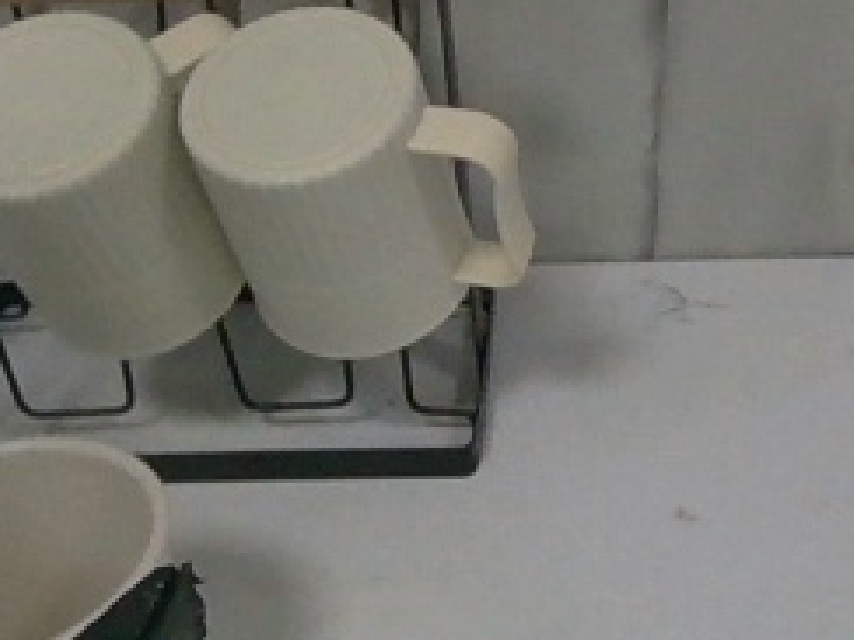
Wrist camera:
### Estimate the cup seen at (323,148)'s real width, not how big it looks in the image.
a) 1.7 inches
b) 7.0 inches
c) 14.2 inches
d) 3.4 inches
d) 3.4 inches

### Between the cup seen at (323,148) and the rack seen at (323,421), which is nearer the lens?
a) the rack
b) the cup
b) the cup

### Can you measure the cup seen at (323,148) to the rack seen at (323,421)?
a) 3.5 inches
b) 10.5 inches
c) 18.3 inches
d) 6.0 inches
d) 6.0 inches

